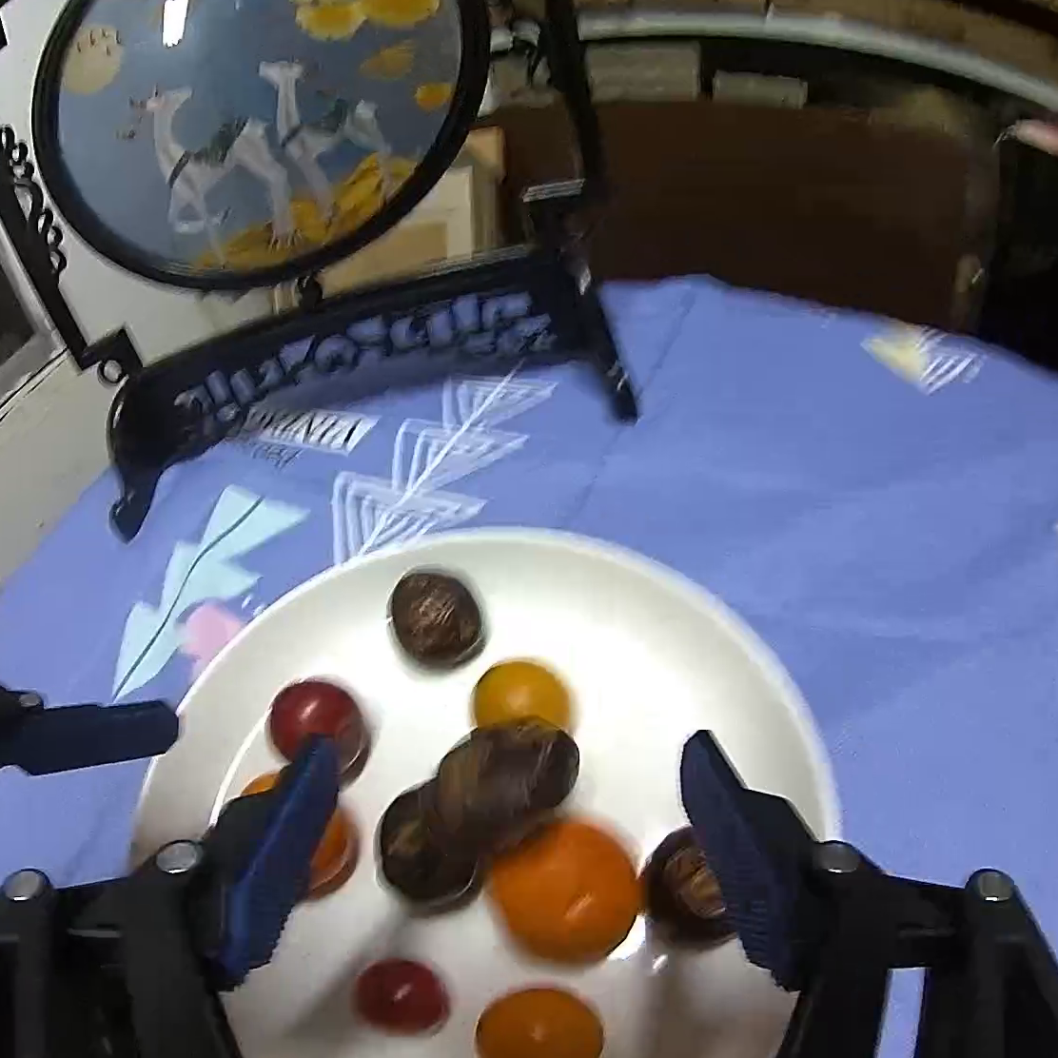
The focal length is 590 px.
right or left: where does the plate located at (x=653, y=660) have to go to get to the dark brown fruit located at (x=437, y=617)?
left

In this gripper camera view, is the dark brown fruit located at (x=437, y=617) too wide to fit between fingers that open to 2 centimetres? Answer yes or no.
yes

